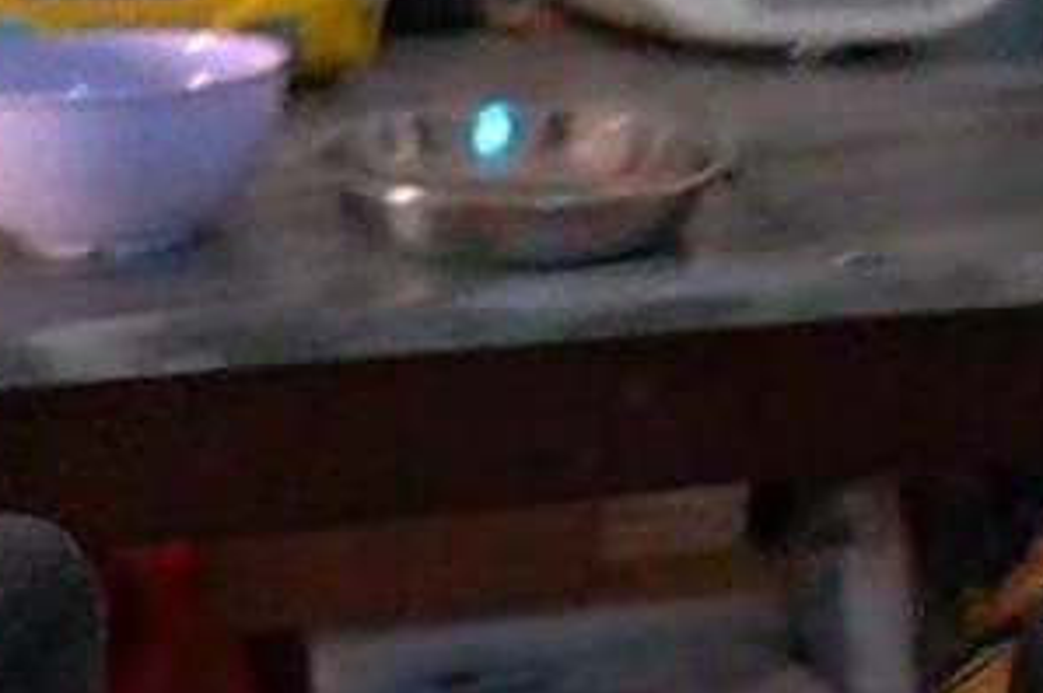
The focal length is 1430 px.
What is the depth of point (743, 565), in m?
1.150
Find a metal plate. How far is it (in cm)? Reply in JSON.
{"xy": [533, 166], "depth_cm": 59.2}
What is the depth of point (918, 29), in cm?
85.4
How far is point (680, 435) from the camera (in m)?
0.554
